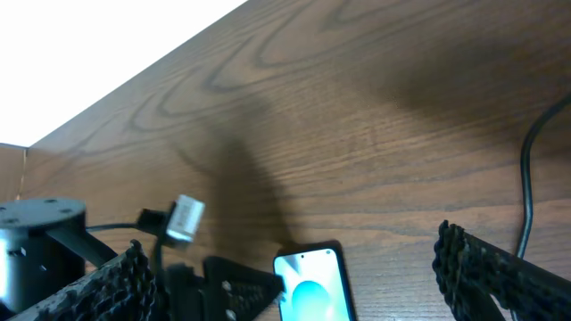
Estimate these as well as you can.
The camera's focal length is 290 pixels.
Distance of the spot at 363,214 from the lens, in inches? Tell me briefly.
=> Relative to the camera, the spot at 363,214 sits at a depth of 10.6 in.
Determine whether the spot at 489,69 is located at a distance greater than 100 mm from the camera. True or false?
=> True.
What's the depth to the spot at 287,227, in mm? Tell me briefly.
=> In camera coordinates, the spot at 287,227 has a depth of 310 mm.
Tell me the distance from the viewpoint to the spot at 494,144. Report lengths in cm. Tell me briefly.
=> Relative to the camera, the spot at 494,144 sits at a depth of 22.5 cm.
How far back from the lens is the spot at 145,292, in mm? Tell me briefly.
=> The spot at 145,292 lies at roughly 95 mm from the camera.
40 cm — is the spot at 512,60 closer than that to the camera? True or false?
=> True.
